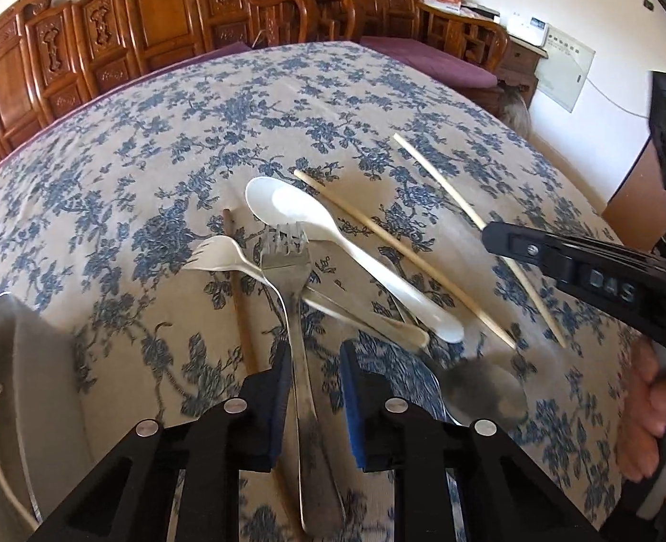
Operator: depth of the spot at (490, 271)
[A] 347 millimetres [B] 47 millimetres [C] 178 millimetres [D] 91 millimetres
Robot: [C]
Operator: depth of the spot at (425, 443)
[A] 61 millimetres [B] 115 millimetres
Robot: [A]
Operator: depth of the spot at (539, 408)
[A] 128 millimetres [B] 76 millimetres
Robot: [A]
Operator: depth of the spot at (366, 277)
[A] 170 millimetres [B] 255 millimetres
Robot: [A]
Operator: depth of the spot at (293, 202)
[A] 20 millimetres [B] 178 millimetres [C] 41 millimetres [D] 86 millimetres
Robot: [B]
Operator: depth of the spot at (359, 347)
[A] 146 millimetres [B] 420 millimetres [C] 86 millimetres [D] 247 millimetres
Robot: [A]
